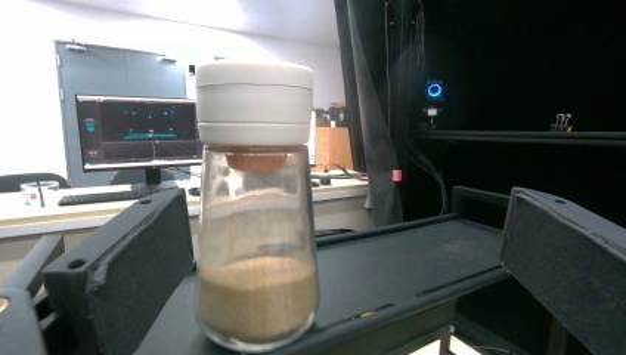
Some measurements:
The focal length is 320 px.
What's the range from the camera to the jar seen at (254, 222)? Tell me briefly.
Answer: The jar seen at (254, 222) is at a depth of 6.1 in.
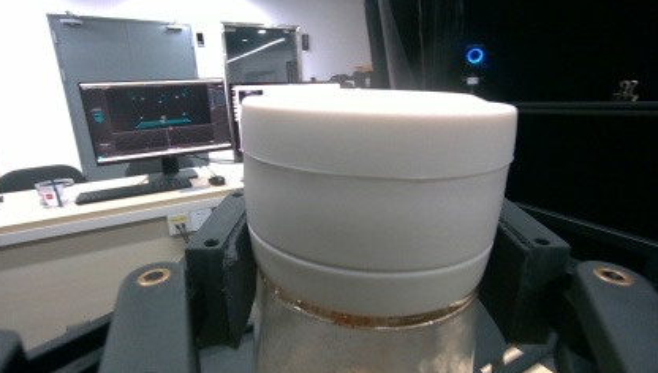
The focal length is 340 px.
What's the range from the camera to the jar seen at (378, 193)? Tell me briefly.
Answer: The jar seen at (378, 193) is at a depth of 2.3 in.
